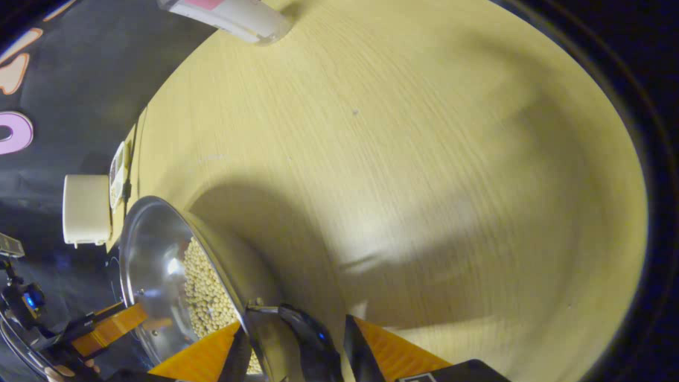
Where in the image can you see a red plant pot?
Not visible.

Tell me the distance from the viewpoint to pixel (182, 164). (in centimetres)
26.8

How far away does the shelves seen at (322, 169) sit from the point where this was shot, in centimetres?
No shelves in this image.

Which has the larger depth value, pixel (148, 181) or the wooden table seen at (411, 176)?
pixel (148, 181)

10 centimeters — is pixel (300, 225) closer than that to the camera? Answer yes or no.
No.

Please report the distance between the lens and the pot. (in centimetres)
21.9

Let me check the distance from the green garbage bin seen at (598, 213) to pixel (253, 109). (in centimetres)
No green garbage bin in this image.

